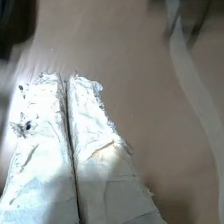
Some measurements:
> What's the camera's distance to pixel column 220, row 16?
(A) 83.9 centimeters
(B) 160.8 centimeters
A
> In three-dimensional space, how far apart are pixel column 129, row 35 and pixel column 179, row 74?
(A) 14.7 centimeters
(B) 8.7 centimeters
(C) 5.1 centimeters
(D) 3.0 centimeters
A
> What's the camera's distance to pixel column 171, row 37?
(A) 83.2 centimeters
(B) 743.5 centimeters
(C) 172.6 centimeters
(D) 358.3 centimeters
A
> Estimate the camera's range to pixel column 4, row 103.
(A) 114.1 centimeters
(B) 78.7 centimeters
B
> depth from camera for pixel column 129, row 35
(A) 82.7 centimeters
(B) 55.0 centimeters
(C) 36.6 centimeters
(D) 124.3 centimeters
A
